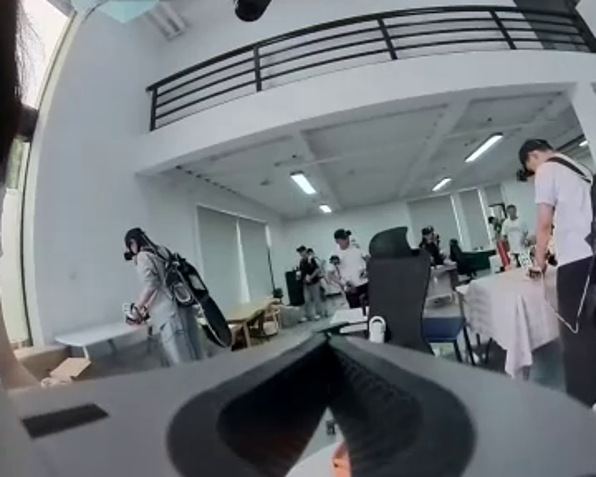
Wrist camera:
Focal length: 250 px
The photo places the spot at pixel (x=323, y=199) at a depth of 4.57 m.
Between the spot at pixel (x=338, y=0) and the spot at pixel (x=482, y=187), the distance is 4.00 m.
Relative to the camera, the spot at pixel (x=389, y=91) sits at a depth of 1.93 m.
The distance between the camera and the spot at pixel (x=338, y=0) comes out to 2.21 m.
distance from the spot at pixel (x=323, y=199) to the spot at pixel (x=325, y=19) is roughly 2.93 m
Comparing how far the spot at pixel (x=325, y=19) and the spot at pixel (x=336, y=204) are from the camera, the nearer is the spot at pixel (x=325, y=19).
